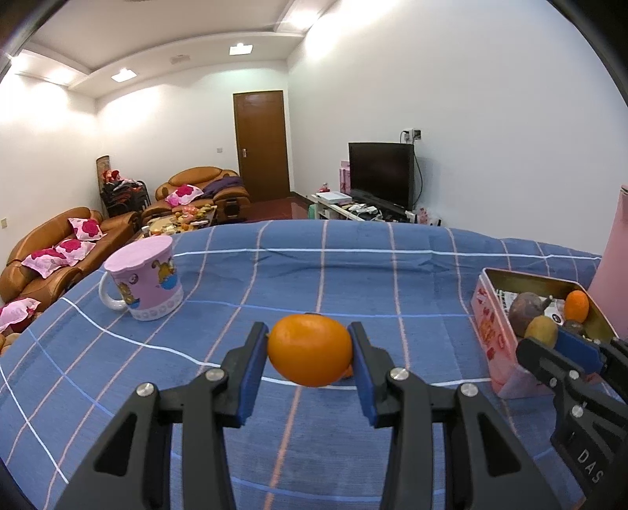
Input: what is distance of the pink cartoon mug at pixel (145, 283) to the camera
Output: 236 mm
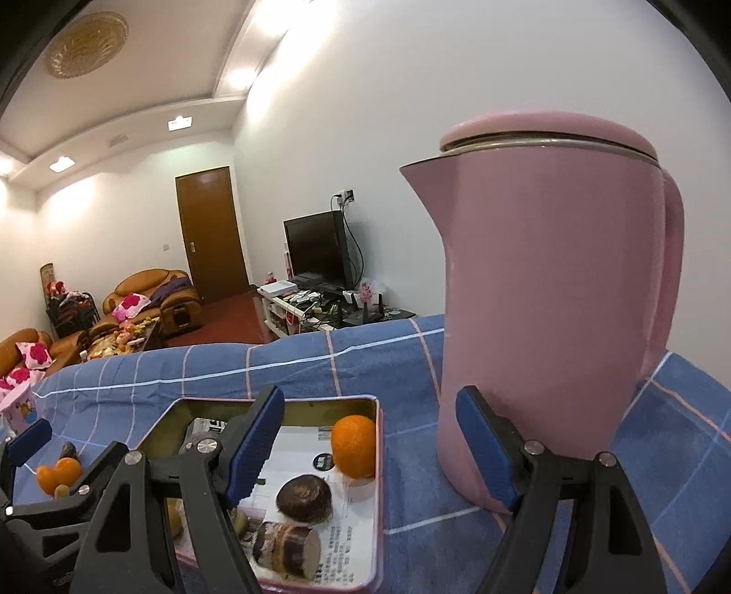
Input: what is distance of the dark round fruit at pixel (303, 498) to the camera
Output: 146 mm
